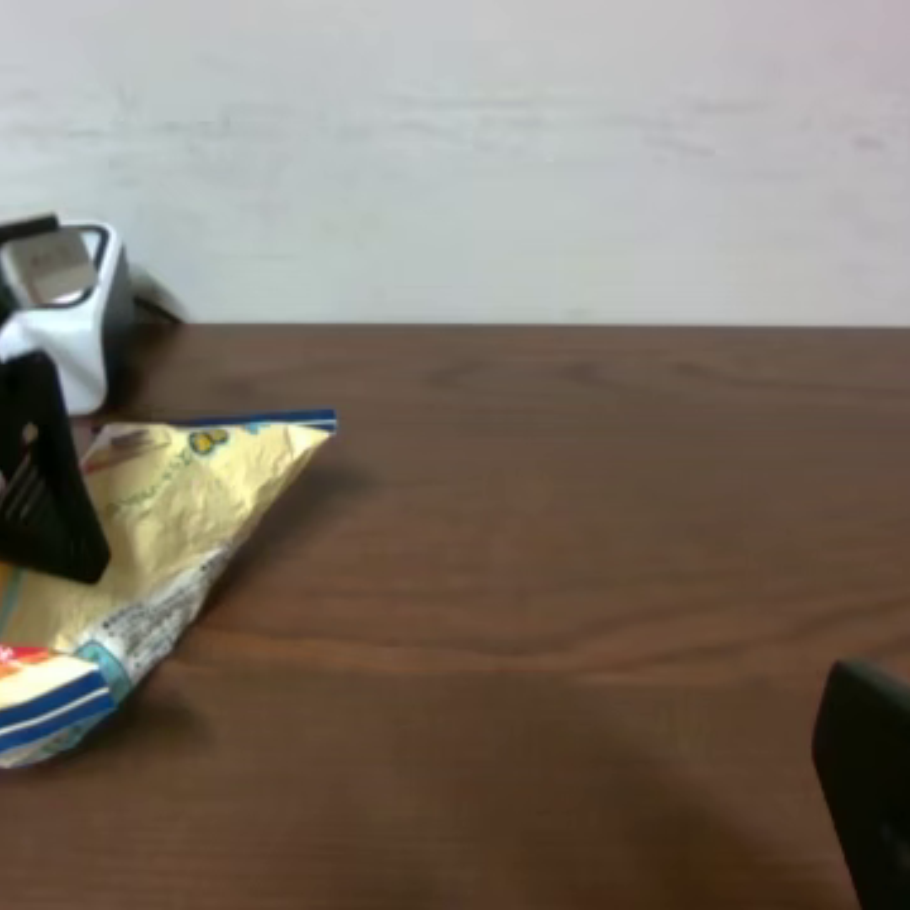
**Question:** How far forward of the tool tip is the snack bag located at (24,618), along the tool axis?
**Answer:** Around 16.7 centimetres to go.

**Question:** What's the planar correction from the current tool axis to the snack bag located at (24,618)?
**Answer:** You'd move 12.9 centimetres left and 10.3 centimetres down.

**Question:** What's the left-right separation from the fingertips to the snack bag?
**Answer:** Around 12.9 centimetres left.

